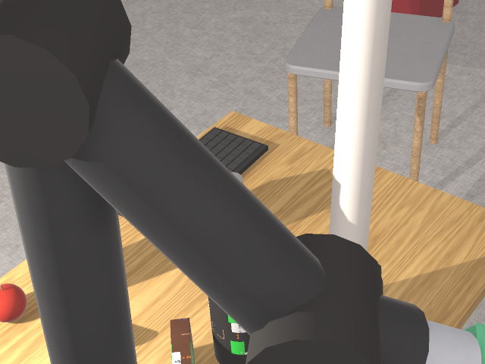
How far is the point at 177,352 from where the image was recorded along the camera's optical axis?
105.9 cm

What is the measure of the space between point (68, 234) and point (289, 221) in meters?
0.85

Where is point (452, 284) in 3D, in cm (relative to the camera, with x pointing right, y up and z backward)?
(32.6, -15.9, -122.6)

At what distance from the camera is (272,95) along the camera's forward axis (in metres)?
3.04

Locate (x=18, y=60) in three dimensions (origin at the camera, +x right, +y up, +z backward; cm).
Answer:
(-12.5, 6.8, -44.2)

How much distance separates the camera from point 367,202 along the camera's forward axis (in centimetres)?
100.5

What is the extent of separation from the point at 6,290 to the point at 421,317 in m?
0.80

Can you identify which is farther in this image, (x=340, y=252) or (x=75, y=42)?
(x=340, y=252)

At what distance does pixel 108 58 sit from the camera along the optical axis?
19.29 inches

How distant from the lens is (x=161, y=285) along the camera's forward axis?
49.66 inches

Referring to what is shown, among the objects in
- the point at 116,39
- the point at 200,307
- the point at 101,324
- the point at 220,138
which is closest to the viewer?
the point at 116,39

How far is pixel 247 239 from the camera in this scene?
0.51 metres

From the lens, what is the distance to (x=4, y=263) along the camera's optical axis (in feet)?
7.77

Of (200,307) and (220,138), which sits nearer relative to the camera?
(200,307)

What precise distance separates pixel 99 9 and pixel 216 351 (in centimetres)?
71.9

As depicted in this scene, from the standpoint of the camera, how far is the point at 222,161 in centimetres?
149.0

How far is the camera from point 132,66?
3.28 m

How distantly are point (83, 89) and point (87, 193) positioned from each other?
0.10 meters

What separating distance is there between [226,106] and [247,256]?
8.231ft

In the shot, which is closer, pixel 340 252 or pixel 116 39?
pixel 116 39

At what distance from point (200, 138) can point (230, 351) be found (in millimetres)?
572

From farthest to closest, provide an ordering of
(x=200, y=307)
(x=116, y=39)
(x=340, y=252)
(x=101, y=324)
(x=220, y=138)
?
(x=220, y=138) > (x=200, y=307) > (x=101, y=324) > (x=340, y=252) > (x=116, y=39)

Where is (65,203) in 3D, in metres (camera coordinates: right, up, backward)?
(-0.118, -0.014, -0.528)
